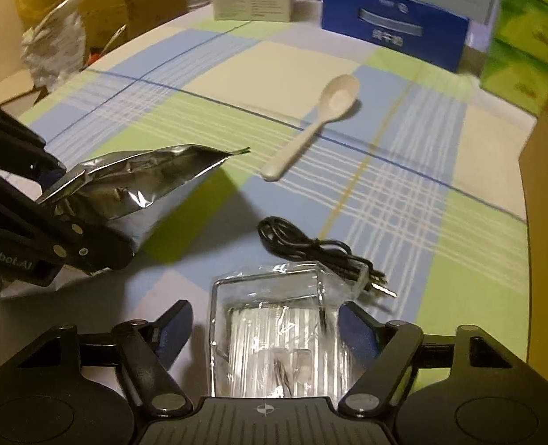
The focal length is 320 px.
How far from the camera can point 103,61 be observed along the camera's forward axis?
40.3 centimetres

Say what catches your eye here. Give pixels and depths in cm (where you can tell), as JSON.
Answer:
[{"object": "black cable", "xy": [310, 249]}, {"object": "checked tablecloth", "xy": [178, 117], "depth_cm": 30.0}, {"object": "clear plastic packet", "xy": [279, 333]}]

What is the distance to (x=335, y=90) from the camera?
0.311 m

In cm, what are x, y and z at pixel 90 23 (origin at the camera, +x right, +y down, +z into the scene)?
(-66.8, -74.1, 91.3)

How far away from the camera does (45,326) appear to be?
163 millimetres

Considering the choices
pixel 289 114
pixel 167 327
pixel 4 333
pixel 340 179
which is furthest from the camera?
pixel 289 114

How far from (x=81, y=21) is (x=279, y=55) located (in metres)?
0.943

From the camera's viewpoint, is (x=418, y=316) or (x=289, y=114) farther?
(x=289, y=114)

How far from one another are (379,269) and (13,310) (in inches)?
9.70

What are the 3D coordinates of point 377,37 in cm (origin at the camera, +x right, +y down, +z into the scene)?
(15.8, -27.8, 42.4)

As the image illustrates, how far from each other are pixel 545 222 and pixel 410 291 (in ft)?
0.425

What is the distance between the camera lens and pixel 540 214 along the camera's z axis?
201mm

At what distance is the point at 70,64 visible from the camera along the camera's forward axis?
0.872 meters

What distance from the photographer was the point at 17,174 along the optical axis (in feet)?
0.494

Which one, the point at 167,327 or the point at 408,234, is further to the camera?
the point at 408,234

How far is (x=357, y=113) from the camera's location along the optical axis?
308 millimetres

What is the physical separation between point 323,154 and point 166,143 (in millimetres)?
136

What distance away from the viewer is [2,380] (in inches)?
1.87
